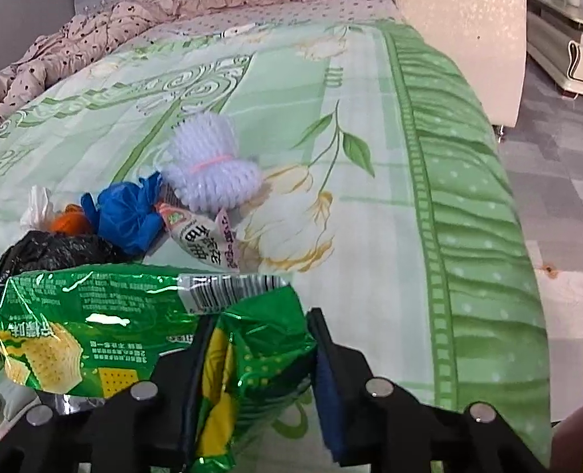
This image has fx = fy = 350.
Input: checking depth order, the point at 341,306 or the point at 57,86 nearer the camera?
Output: the point at 341,306
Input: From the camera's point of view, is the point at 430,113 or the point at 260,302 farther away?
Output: the point at 430,113
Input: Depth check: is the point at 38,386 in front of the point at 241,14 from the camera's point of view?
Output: yes
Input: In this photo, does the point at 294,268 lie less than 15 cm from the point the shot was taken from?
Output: no
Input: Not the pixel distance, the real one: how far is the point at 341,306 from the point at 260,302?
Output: about 9.5 cm
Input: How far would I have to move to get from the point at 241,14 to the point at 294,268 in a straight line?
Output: about 132.4 cm
